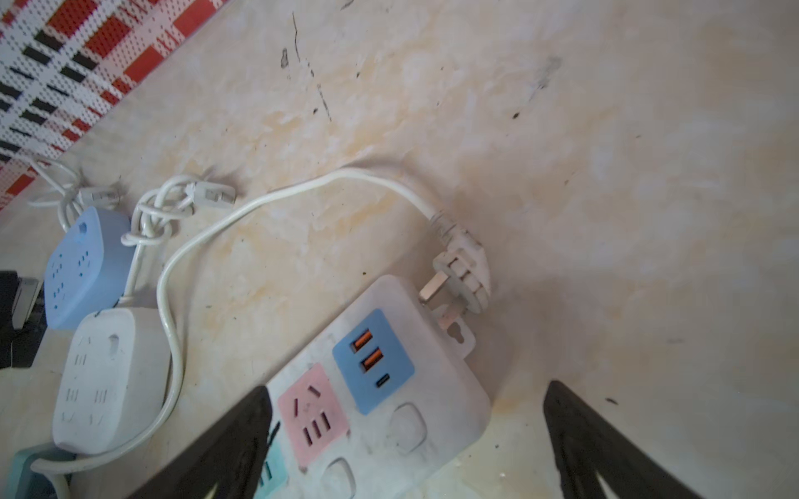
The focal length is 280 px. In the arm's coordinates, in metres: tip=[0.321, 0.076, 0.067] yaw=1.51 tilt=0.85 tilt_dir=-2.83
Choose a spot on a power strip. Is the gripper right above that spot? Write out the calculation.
Power strip: pixel (384, 404)
Where the gripper would land: (431, 387)
Offset right in the picture ≈ -0.024 m
Offset up in the picture ≈ -0.008 m
Picture right, in the arm's axes = (cos(yaw), sin(yaw)) = (cos(1.51), sin(1.51)) = (0.061, 0.998)
Picture up, in the arm's axes = (-sin(yaw), cos(yaw)) = (-0.998, 0.061)
Move = offset right × picture right + offset up × picture up = -0.024 × (0.061, 0.998) + (-0.008) × (-0.998, 0.061) = (0.007, -0.024) m
Target = tip + move = (0.321, 0.076) + (0.007, -0.024) = (0.328, 0.052) m
Distance to move = √(0.007² + (-0.024)²) = 0.025 m
Lined up (within 0.02 m)? 0.025 ≥ 0.02, so no
